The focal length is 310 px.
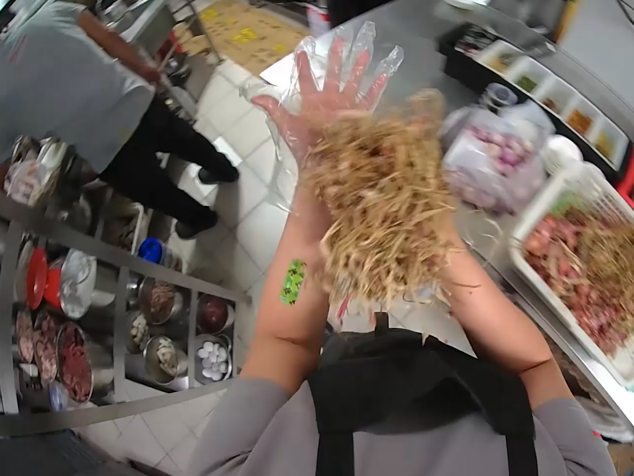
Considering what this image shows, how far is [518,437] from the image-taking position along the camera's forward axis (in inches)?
6.65

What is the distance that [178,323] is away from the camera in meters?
0.926

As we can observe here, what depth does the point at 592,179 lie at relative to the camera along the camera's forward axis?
0.358 meters

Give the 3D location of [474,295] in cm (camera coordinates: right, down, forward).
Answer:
(15.9, 5.8, 27.5)

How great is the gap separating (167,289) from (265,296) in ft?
2.354

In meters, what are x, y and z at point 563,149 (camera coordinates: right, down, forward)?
(0.454, -0.181, 0.416)

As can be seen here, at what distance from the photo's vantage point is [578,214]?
38.7cm

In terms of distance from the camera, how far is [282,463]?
0.172 metres

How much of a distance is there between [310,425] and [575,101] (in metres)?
0.745

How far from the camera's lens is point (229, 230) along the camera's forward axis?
151.7 cm

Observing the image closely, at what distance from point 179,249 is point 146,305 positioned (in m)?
0.725

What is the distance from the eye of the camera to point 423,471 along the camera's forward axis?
16.3cm

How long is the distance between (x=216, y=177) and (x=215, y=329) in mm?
802

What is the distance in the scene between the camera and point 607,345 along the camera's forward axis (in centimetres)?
30.5

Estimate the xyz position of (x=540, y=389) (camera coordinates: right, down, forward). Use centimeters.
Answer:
(23.5, 16.5, 23.1)

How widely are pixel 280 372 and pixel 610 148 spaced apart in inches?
29.44

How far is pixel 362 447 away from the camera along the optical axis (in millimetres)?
191
